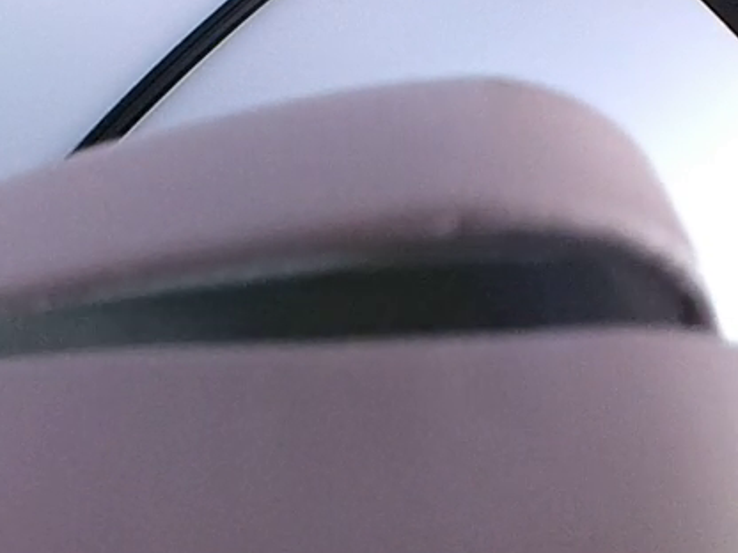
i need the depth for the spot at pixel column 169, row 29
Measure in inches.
29.1 in

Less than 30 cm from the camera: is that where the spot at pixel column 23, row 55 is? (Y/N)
N

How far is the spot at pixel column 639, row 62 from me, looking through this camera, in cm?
76.1 cm

